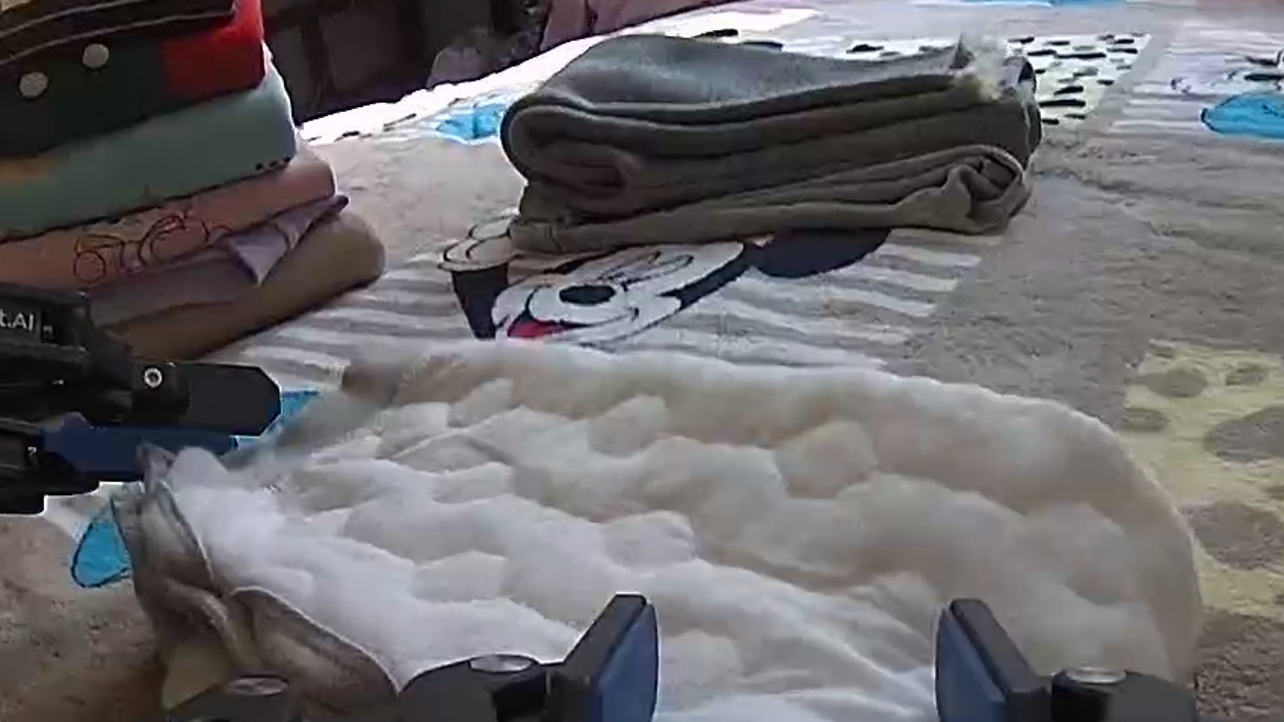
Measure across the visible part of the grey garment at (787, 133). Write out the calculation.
Actual span: about 24.8 cm
Opposite edges: (505, 148), (1038, 121)
Span in the image = sqrt((1038 - 505)^2 + (148 - 121)^2) = 534 px
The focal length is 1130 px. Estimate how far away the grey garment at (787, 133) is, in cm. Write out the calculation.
Distance from the camera = focal length * actual span / span in the image = 1130 * 24.8 / 534 = 52.5 cm
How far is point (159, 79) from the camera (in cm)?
44.5
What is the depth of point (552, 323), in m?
0.438
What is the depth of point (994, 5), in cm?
105.9
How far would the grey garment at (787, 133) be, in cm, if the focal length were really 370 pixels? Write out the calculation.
Distance from the camera = focal length * actual span / span in the image = 370 * 24.8 / 534 = 17.2 cm
